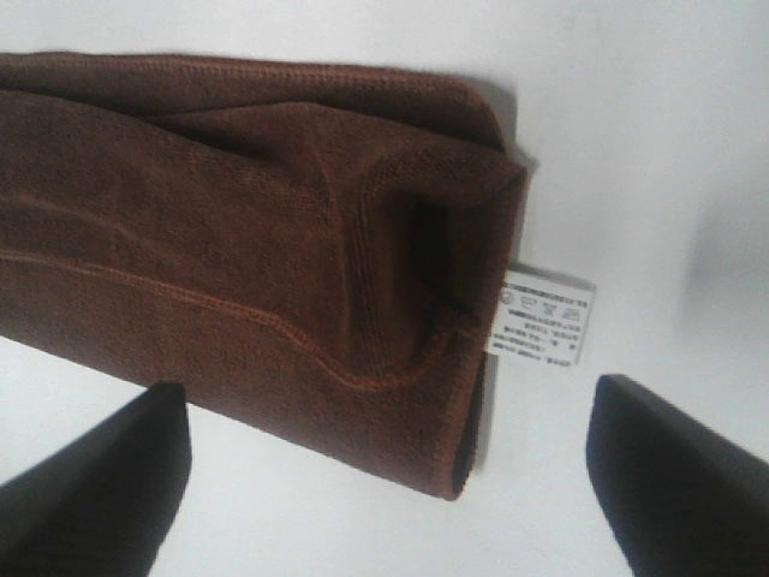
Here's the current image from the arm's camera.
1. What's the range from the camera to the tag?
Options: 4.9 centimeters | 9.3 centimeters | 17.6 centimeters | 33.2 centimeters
17.6 centimeters
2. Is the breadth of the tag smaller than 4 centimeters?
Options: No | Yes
Yes
